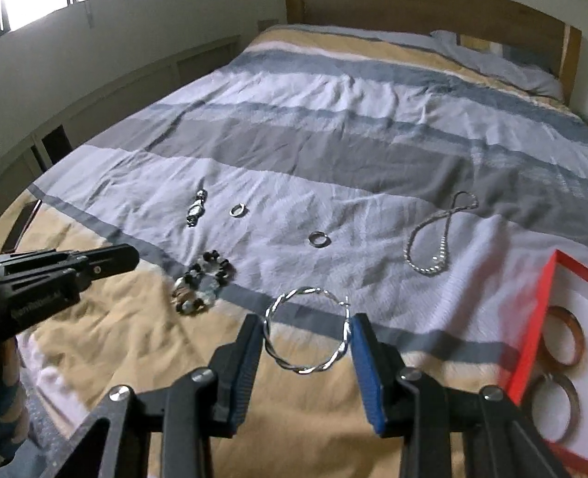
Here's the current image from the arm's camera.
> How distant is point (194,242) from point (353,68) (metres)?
0.898
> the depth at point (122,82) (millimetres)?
1121
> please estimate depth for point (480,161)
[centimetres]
40.1
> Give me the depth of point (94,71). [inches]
37.1
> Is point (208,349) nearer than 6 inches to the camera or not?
no
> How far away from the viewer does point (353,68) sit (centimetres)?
88.0
